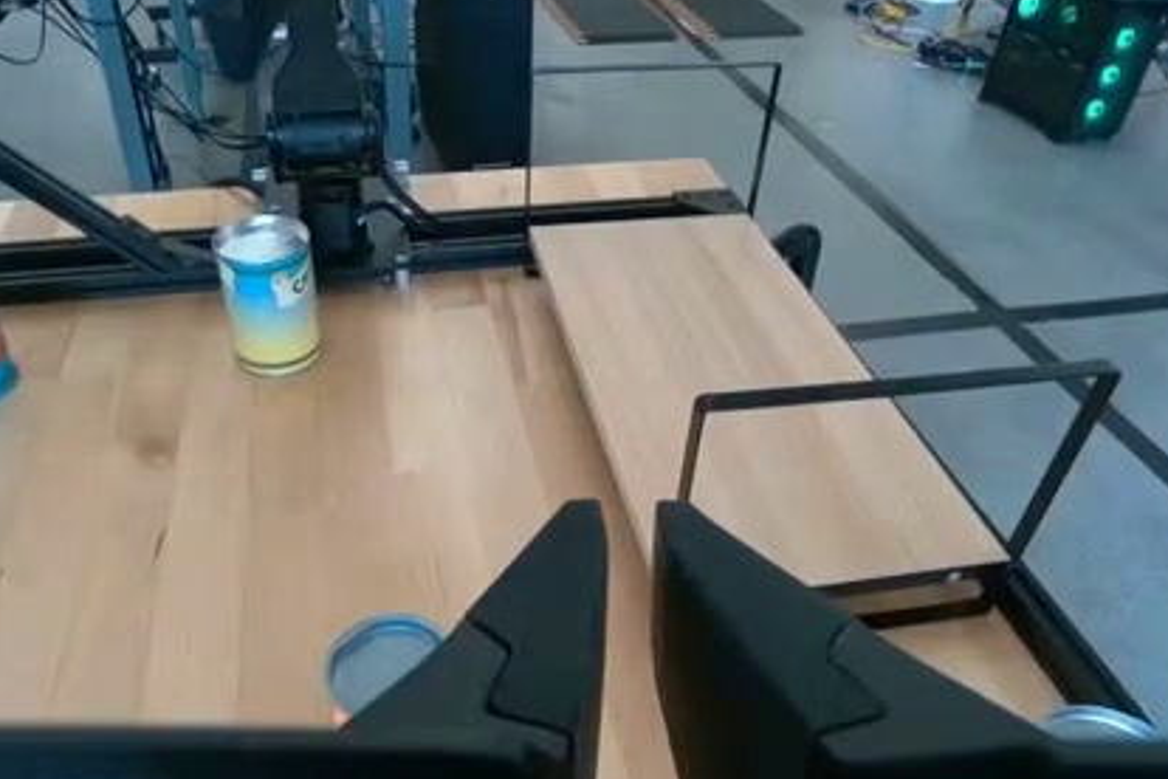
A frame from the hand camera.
[request] Checking: how far is the blue-labelled can at column 260, row 244 from my camera right now? [centimeters] Return JSON.
[reply] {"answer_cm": 64.1}
[request] The blue-labelled can at column 260, row 244 — how wide is it in reality? [centimeters] Return JSON.
[reply] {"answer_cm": 6.2}
[request] So how long's the blue-labelled can at column 260, row 244? [centimeters] Return JSON.
[reply] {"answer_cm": 11.8}
